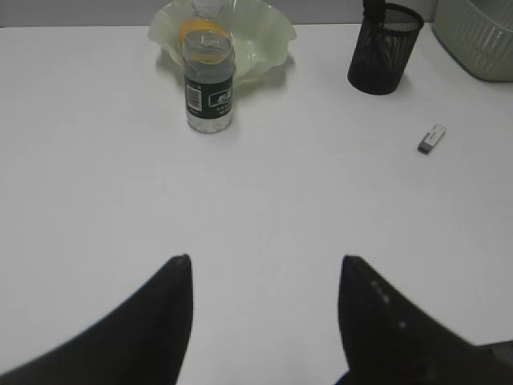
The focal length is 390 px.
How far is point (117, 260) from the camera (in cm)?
37.8
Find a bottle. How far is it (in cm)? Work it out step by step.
Location: (207, 43)
Opposite edges: (184, 68), (234, 64)
Span in pixels = √((234 − 184)² + (68 − 64)²) = 50 px
True span ≈ 5.7 cm
Distance = focal length × true span ÷ span in pixels = 390 × 5.7 ÷ 50 = 44.5 cm
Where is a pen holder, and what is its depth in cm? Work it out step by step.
Location: (385, 43)
Opposite edges: (358, 38), (408, 59)
Span in pixels = √((408 − 358)² + (59 − 38)²) = 54 px
True span ≈ 7.4 cm
Distance = focal length × true span ÷ span in pixels = 390 × 7.4 ÷ 54 = 53.4 cm
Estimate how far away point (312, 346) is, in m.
0.338
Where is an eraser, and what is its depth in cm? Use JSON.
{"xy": [431, 138], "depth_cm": 51.3}
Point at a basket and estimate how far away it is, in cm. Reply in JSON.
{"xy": [473, 28], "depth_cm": 61.0}
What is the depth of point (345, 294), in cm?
11.0
